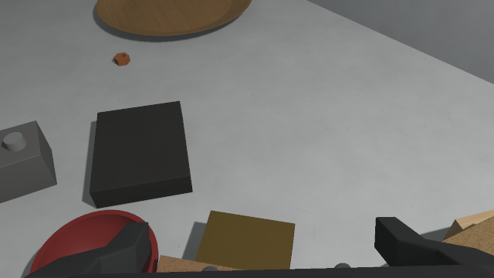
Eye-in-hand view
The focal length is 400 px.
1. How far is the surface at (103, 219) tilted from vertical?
about 11°
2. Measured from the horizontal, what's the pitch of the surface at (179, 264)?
about 20°
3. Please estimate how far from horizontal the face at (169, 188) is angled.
about 90°
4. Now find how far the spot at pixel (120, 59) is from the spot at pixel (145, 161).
about 23 cm
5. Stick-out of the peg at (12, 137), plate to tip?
about 1 cm
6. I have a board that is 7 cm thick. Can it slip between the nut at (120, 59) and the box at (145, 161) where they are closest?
yes
